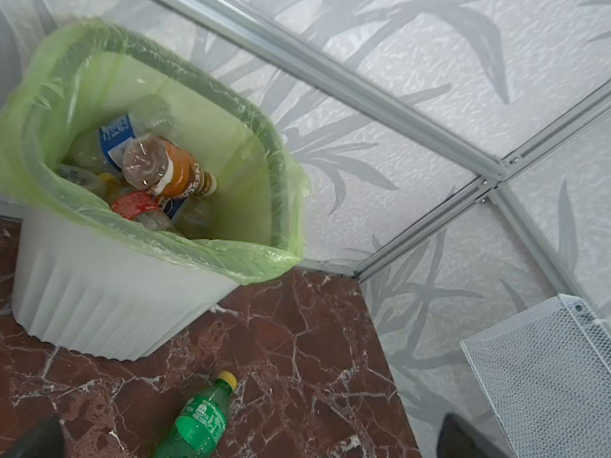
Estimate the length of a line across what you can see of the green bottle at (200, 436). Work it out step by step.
Actual size ≈ 6.0 cm
Opposite edges: (175, 420), (215, 446)
Size in the image = √((215 − 175)² + (446 − 420)²) = 48 px
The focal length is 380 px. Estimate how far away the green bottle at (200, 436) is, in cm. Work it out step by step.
Depth = focal length × actual size / size in the image = 380 × 6.0 / 48 = 47.5 cm
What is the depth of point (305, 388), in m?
0.678
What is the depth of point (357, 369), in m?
0.778
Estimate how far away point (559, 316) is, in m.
0.603
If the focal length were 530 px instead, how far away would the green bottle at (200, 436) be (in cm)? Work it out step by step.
Depth = focal length × actual size / size in the image = 530 × 6.0 / 48 = 66.2 cm
